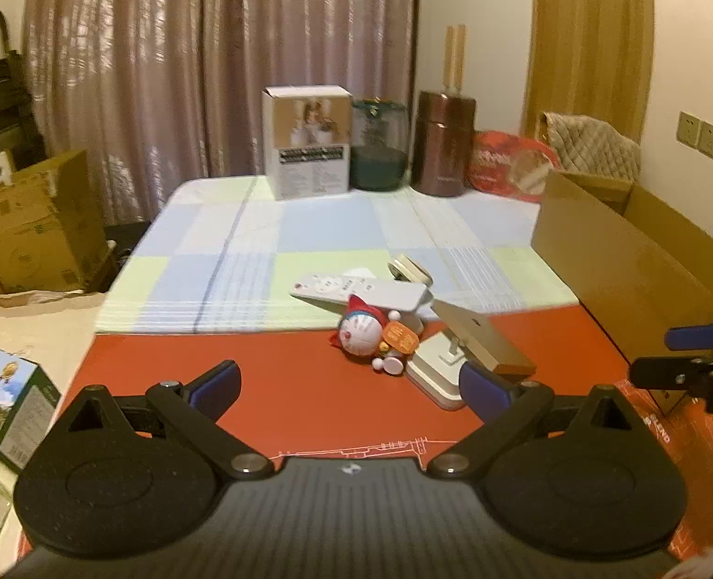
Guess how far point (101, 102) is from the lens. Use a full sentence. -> The camera is separated from point (101, 102) by 1044 mm.
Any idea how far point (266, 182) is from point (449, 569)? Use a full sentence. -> The Euclidean distance from point (266, 182) to point (449, 569) measures 681 mm.
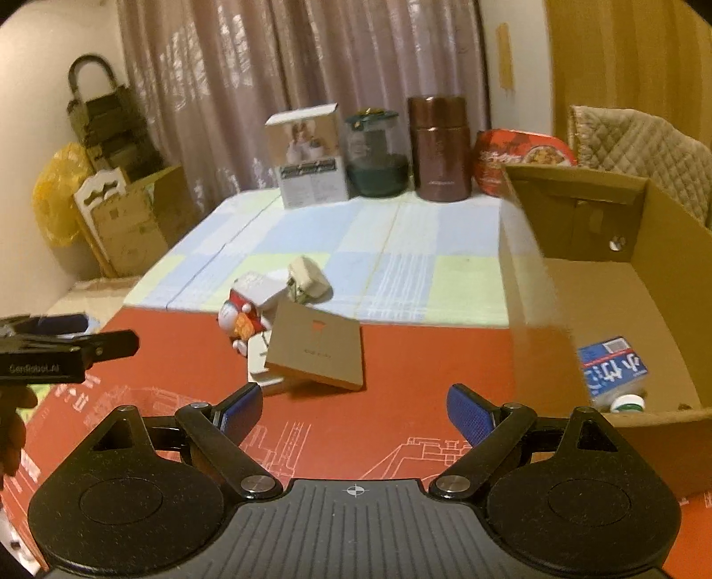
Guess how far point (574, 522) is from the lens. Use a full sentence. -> The camera is separated from point (574, 522) by 40 mm.
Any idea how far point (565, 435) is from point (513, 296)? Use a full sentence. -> The Euclidean distance from point (565, 435) to point (513, 296) measures 238 mm.
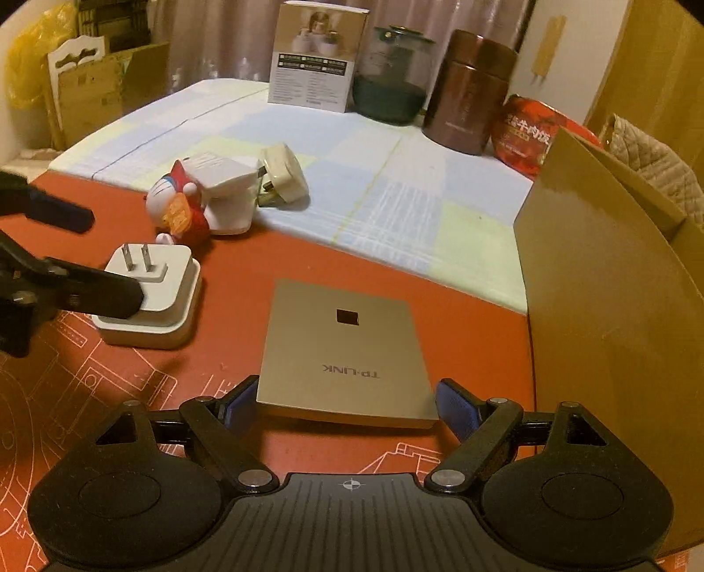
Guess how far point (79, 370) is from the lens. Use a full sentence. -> The camera is separated from point (79, 370) by 140 mm.
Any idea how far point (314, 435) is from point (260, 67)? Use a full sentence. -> The Euclidean distance from point (314, 435) to point (260, 67) measures 1613 mm.
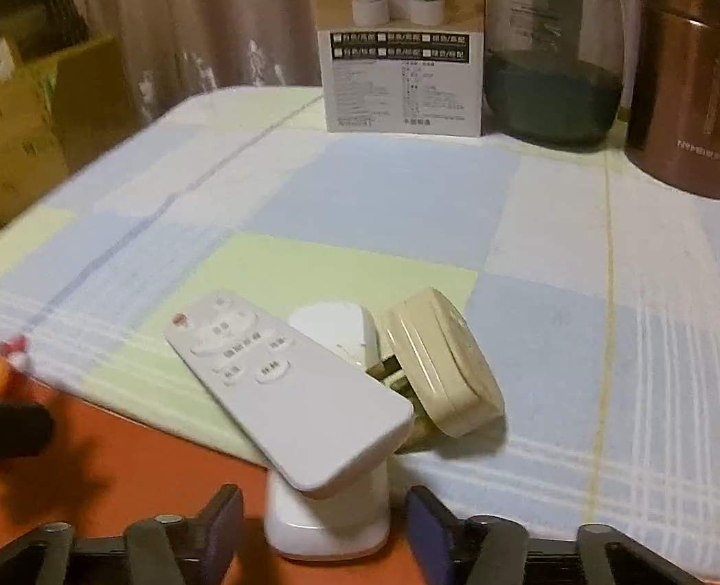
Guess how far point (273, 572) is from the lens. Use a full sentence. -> The camera is separated from point (273, 572) by 144 mm.
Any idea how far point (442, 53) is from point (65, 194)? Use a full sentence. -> The Euclidean distance from point (442, 53) to point (65, 194) measures 333 mm.
